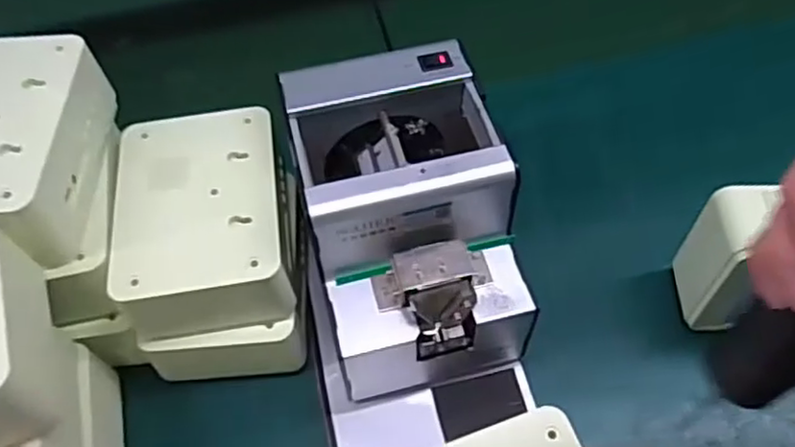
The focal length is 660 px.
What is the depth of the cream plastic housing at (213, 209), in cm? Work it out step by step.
Opposite edges: (205, 113), (204, 333)
True size ≈ 14.6 cm
Size in the image = √((205 − 204)² + (333 − 113)²) = 220 px
Distance from the camera = focal length × true size ÷ size in the image = 660 × 14.6 ÷ 220 = 43.8 cm
